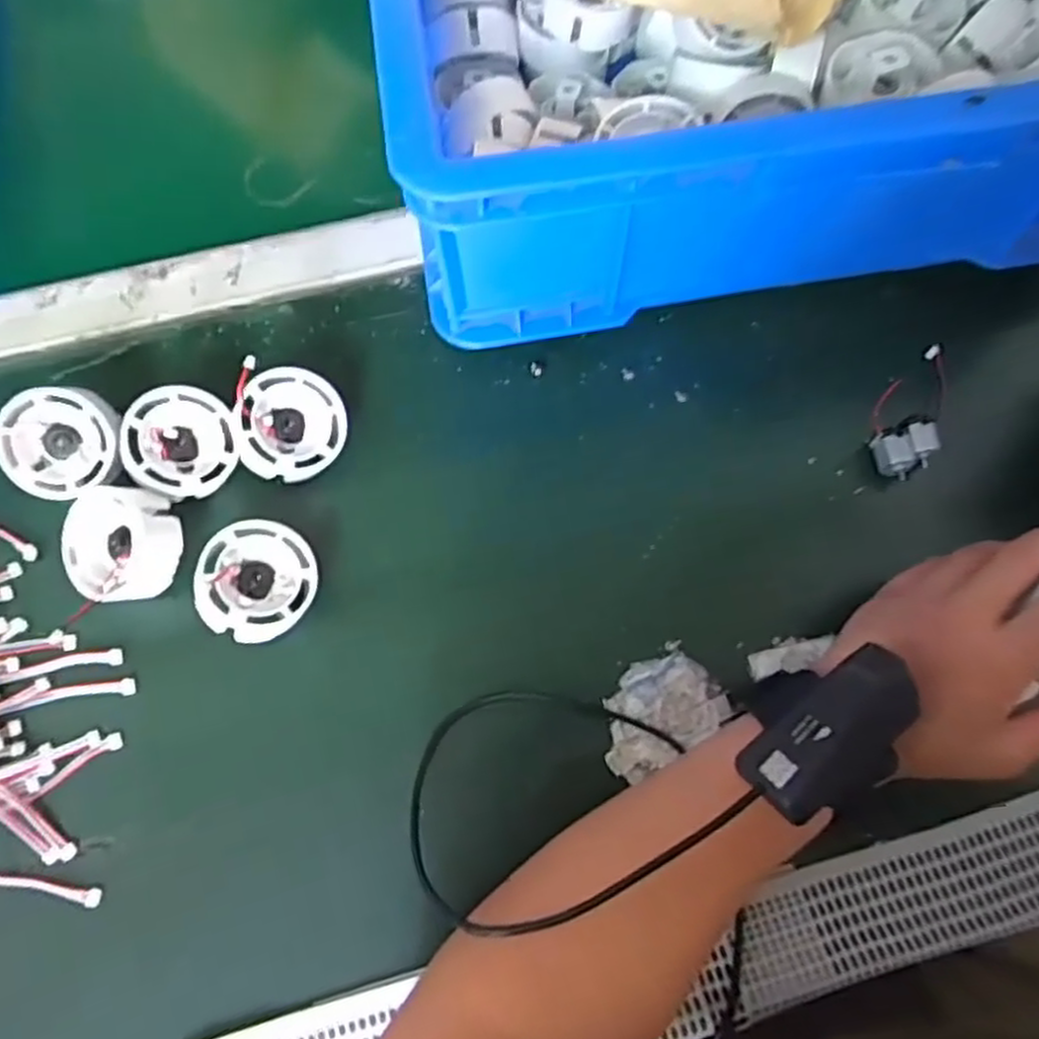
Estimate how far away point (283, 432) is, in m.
0.38
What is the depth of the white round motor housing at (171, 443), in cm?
38.2
